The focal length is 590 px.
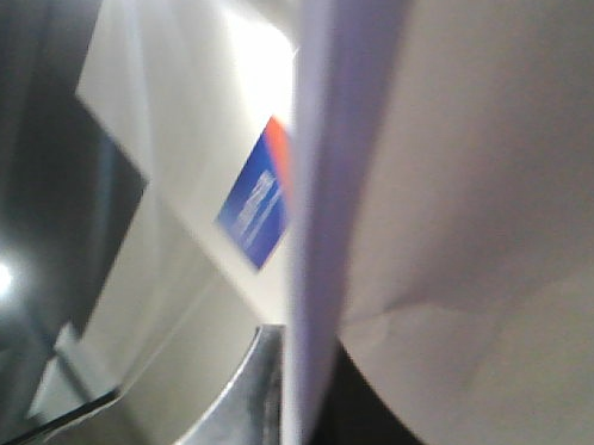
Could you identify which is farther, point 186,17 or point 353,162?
point 186,17

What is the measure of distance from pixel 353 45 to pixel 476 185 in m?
0.108

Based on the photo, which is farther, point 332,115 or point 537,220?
point 537,220

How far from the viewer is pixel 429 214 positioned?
28.4cm

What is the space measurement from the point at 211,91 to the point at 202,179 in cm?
35.3

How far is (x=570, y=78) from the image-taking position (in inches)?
11.70

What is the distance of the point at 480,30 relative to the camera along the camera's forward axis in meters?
0.312

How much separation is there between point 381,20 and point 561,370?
0.270 m

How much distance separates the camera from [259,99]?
6.745 feet

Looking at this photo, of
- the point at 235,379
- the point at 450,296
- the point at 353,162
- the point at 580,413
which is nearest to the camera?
the point at 235,379

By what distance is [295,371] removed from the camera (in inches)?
4.42

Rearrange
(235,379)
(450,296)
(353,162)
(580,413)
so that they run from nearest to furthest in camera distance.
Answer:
(235,379), (353,162), (450,296), (580,413)

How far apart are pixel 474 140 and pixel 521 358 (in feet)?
0.544

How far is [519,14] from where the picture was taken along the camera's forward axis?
30.3 cm

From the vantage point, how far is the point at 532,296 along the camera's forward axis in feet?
1.171

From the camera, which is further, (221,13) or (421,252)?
(221,13)

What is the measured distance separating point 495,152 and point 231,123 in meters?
1.922

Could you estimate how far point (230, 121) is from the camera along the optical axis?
7.104ft

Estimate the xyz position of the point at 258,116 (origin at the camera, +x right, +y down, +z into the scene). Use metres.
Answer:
(-0.137, -0.375, 2.076)

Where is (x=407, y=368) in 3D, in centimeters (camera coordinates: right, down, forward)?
(6.3, 8.4, 33.9)

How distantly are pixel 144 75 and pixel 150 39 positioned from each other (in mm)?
148

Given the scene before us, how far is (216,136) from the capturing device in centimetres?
223.3

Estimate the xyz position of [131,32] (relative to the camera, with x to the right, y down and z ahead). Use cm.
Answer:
(-67.8, -77.9, 242.5)
